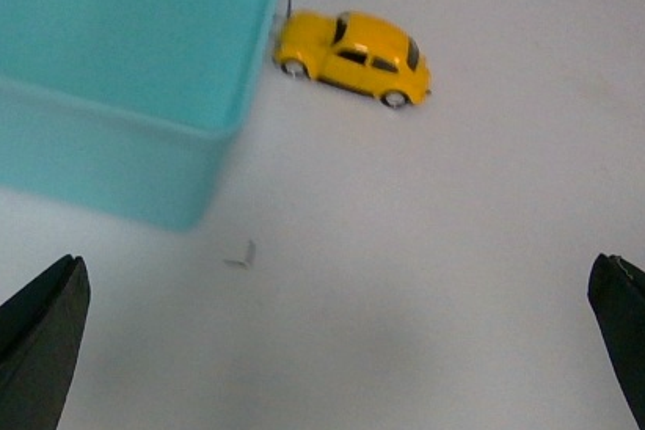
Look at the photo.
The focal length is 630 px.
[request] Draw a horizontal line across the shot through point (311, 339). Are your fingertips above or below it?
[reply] above
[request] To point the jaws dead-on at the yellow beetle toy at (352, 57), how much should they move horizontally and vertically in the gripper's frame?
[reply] right by 4.1 centimetres, down by 9.0 centimetres
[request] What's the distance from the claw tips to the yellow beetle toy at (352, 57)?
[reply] 30.5 centimetres
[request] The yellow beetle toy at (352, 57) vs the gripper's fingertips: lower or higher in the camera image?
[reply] higher
